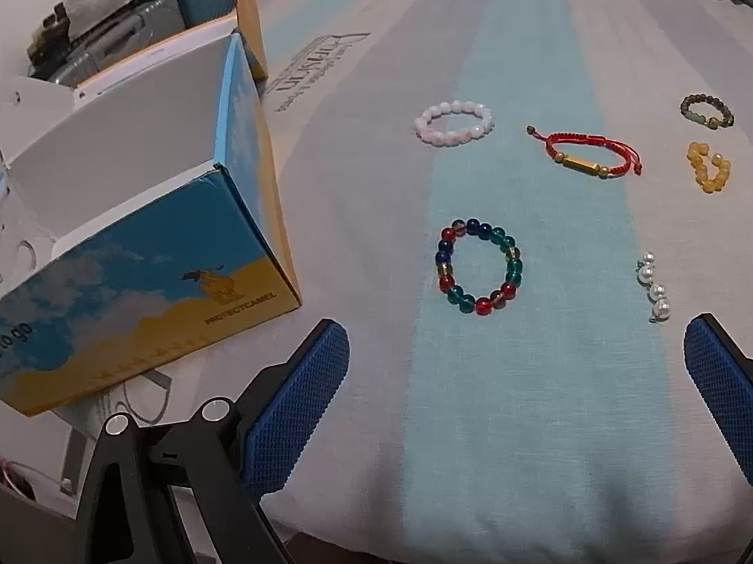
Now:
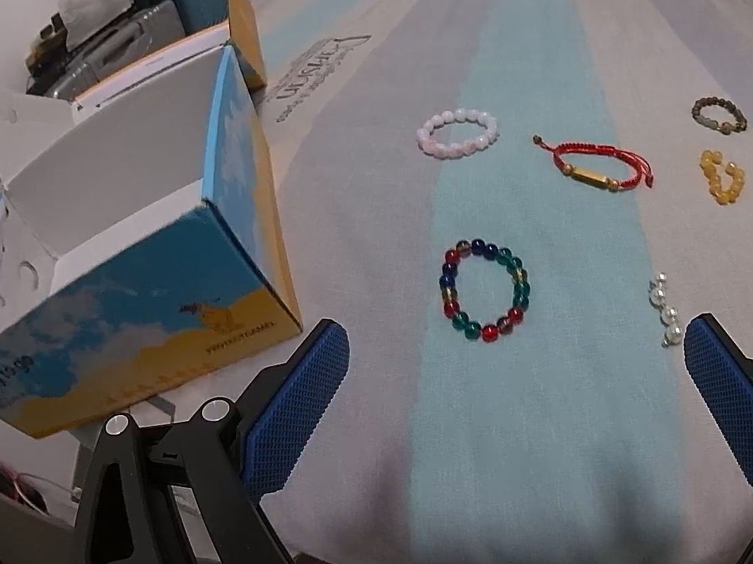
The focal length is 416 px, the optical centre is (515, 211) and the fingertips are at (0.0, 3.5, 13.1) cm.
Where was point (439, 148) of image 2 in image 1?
[437, 136]
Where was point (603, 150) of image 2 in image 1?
[593, 140]
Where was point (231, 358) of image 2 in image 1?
[230, 330]
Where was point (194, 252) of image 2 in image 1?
[201, 217]
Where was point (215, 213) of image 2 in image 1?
[225, 177]
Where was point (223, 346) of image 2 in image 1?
[222, 318]
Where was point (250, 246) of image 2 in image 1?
[255, 216]
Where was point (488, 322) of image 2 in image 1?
[482, 295]
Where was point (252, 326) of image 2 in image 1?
[252, 297]
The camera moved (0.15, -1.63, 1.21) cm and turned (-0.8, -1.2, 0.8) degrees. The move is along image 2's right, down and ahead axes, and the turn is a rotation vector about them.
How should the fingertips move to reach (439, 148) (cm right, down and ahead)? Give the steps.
In image 1: (437, 136)
Lens distortion: small
Without the rotation = (437, 136) rotated by (0.8, 1.2, -0.8) degrees = (445, 131)
Shift in y = 131 - 148 = -17 px
Pixels from centre = 131 - 211 = -80 px
Depth = (focal length * move down - pixels from centre * move ahead) / shift = (416 * (-1.63) - (-80) * 1.21) / (-17) = (-678.08 - (-96.8)) / (-17) = -581.28 / (-17) = 34.2 cm
Right of the camera: about -6.4 cm
Down from the camera: about -5.3 cm
Offset = (right, down, depth) - fingertips = (-6.4, -5.3, 34.2) - (0.0, 3.5, 13.1) = (-6.4, -8.8, 21.1) cm
Between the fingers? no
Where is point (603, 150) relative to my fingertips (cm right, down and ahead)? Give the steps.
In image 1: (593, 140)
Lens distortion: too large to triangulate
Depth by eye: about 33.2 cm
Right of the camera = (x - centre x) * depth / focal length = (603 - 515) * 33.2 / 416 = 7.0 cm
Down from the camera = (y - centre y) * depth / focal length = (150 - 211) * 33.2 / 416 = -4.9 cm
Offset = (right, down, depth) - fingertips = (7.0, -4.9, 33.2) - (0.0, 3.5, 13.1) = (7.0, -8.4, 20.1) cm
Between the fingers? no
